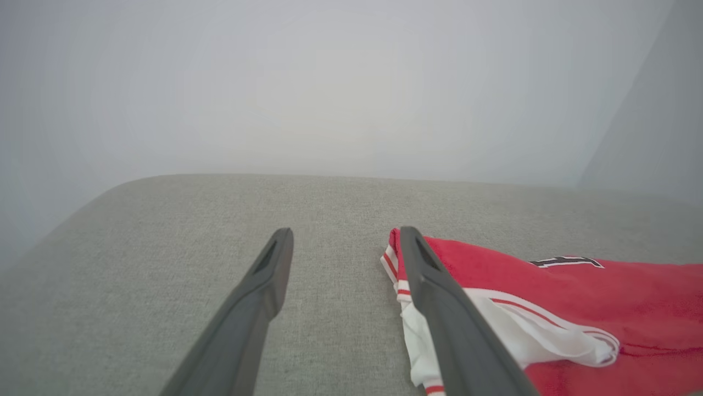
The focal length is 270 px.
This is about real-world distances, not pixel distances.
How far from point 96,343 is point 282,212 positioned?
200mm

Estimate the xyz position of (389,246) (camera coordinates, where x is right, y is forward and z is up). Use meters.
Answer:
(0.039, 0.267, -0.059)

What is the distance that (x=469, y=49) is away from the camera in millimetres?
517

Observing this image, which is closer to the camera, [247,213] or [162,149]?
[247,213]

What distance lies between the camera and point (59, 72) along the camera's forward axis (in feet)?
1.569

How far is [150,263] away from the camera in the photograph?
254 mm

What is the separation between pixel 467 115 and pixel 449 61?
123mm

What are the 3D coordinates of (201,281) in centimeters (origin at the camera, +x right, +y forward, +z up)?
(-13.3, 23.6, -8.4)

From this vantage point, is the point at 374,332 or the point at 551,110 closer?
the point at 374,332

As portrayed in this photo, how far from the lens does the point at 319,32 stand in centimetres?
48.4

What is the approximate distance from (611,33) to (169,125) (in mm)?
926

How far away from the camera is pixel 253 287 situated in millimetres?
72

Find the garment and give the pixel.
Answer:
(577, 297)

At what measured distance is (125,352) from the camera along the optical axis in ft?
0.591

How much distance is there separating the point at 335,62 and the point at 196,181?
328 mm

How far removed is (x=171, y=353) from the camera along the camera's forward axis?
0.595 ft

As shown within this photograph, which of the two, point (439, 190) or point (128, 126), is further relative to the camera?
point (128, 126)

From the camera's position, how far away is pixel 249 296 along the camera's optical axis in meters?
0.069
